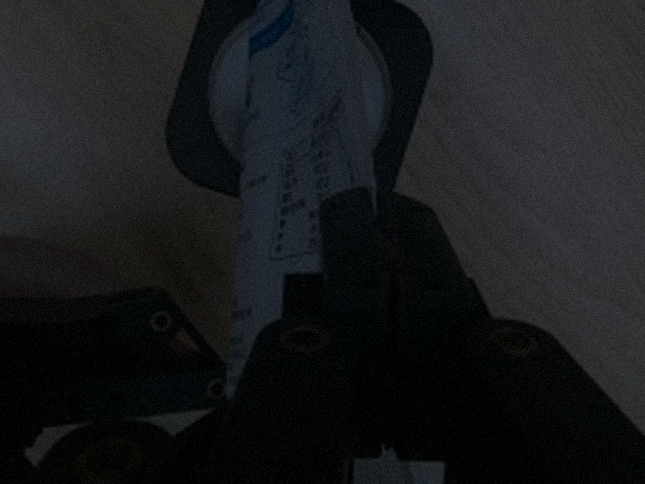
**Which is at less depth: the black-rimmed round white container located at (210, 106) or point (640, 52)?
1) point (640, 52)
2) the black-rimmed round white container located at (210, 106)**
2) the black-rimmed round white container located at (210, 106)

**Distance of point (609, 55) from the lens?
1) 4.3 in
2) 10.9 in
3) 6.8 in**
2) 10.9 in

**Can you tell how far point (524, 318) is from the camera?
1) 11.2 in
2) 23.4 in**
1) 11.2 in

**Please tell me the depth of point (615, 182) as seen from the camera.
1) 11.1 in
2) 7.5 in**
1) 11.1 in

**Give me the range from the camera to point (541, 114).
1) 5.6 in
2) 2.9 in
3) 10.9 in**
3) 10.9 in

